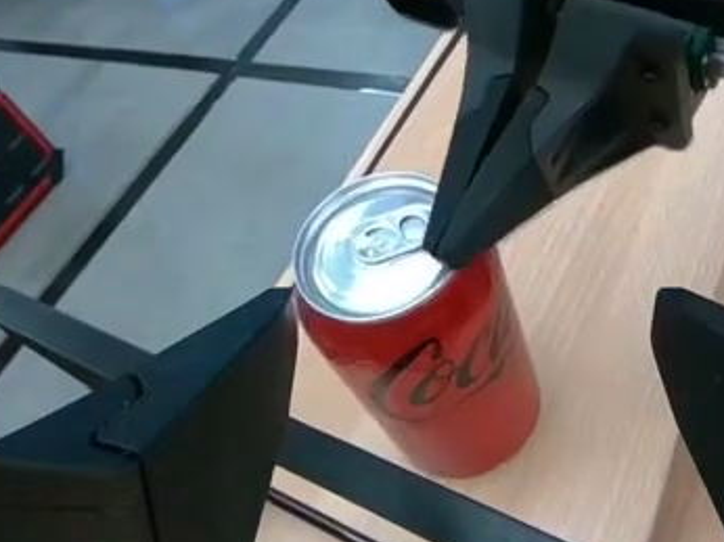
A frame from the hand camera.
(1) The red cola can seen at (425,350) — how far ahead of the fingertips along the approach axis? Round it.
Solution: The red cola can seen at (425,350) is 7 centimetres ahead.
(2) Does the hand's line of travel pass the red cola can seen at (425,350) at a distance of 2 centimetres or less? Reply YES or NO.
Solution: NO
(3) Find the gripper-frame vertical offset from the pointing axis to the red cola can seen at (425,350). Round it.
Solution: In gripper coordinates, the vertical correction needed to align with the red cola can seen at (425,350) is 5 centimetres down.
